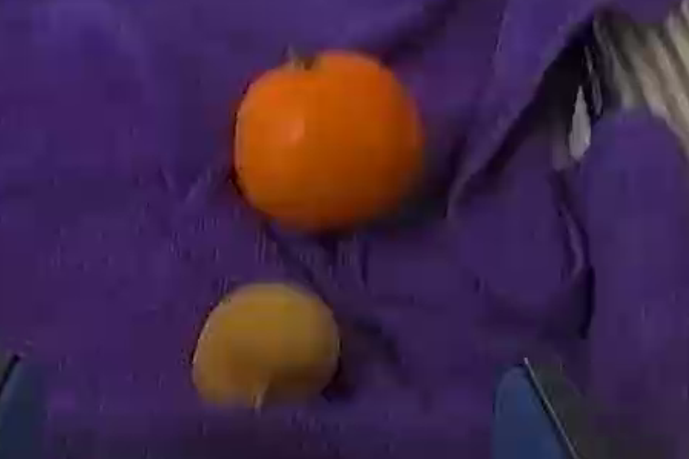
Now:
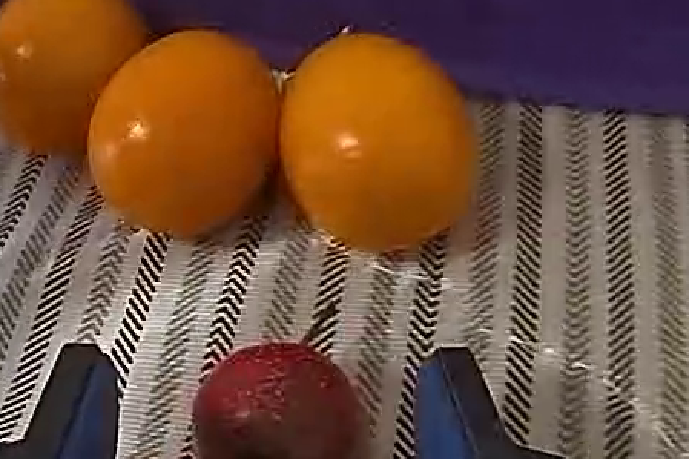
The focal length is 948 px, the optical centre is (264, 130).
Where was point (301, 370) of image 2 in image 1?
out of view
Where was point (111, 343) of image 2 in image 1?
out of view
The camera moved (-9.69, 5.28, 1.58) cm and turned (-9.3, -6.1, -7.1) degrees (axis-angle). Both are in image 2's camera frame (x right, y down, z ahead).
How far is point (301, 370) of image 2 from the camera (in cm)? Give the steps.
Same point in image 1: out of view, so can't triangulate
Estimated depth: about 12.7 cm
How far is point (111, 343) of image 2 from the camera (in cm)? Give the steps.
Same point in image 1: out of view, so can't triangulate
Estimated depth: about 15.3 cm
